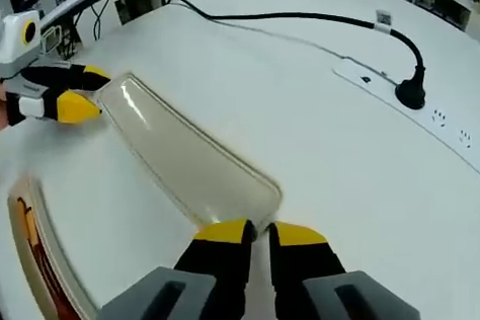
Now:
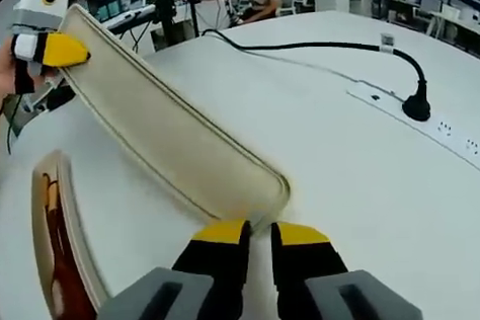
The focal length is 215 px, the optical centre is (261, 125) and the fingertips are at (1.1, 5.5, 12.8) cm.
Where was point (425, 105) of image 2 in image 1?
[421, 92]
